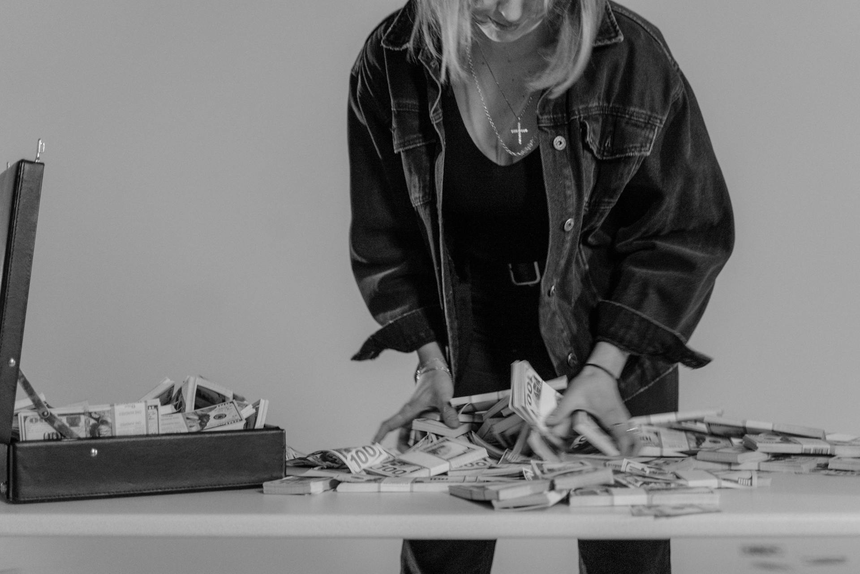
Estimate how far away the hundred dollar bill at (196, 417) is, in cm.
375.3
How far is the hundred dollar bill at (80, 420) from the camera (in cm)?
366.9
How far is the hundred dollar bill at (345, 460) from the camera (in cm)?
373.8
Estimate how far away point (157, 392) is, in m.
3.946
